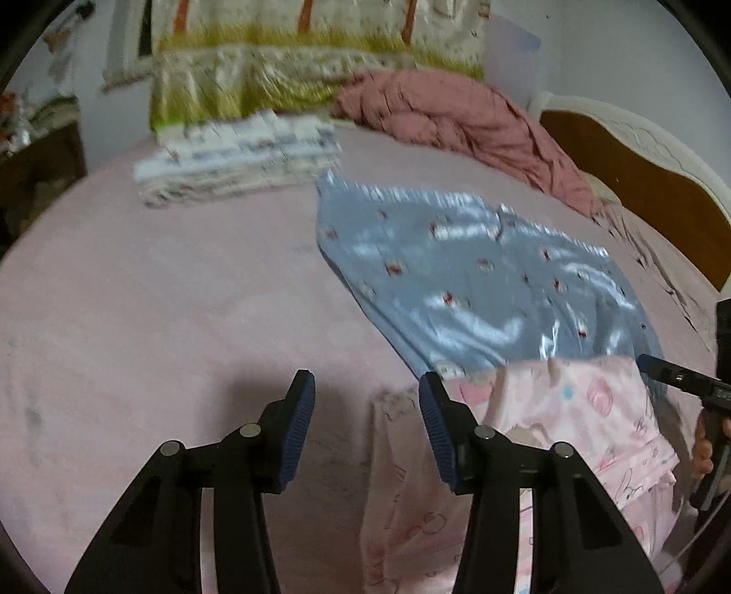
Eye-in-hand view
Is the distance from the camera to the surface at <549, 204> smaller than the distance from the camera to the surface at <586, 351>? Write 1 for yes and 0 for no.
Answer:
0
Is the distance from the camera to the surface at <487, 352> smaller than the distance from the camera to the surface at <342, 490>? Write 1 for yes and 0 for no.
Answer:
0
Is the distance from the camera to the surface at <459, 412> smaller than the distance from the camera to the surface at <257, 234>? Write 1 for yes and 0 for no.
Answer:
1
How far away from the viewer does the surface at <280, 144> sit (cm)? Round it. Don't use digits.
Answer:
thirty-seven centimetres
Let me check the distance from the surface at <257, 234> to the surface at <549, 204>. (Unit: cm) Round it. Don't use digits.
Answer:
seventy-four centimetres
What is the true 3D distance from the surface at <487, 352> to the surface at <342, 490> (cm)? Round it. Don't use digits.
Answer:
fifteen centimetres
